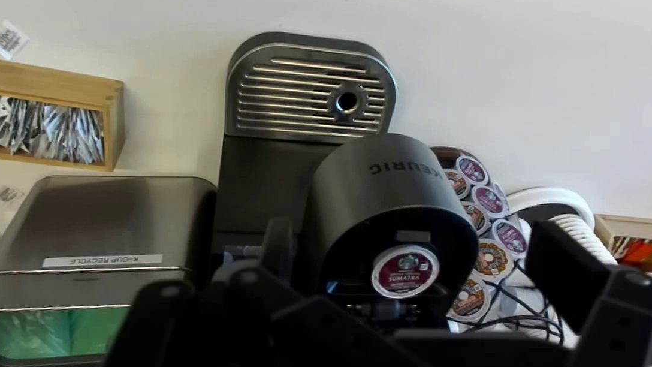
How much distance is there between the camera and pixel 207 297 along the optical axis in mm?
113

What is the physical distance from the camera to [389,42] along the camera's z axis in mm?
531

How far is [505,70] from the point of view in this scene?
57.6cm

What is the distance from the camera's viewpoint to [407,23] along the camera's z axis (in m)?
0.519

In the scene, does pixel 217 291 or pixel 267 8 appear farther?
pixel 267 8

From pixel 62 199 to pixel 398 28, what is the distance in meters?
0.464

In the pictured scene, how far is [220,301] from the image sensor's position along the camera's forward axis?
112 millimetres

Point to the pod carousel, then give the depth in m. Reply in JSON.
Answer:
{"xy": [486, 208], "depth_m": 0.536}

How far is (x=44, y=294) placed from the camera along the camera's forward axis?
439mm

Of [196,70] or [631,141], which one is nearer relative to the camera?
[196,70]

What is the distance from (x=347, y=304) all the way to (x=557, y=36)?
44.3 centimetres

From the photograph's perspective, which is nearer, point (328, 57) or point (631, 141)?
point (328, 57)

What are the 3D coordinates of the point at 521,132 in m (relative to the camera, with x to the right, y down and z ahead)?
(0.286, -0.074, 0.647)

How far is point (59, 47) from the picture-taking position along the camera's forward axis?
48.1cm

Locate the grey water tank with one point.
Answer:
(88, 261)

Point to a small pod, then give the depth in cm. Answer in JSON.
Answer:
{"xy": [407, 271], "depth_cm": 31.7}

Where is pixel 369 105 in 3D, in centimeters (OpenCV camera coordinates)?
(5.3, -9.4, 53.6)

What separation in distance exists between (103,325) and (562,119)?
2.217ft

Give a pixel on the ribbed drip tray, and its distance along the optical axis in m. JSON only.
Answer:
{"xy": [311, 82], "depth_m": 0.506}

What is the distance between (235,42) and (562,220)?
0.573 metres

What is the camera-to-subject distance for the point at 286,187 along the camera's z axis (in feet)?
1.549
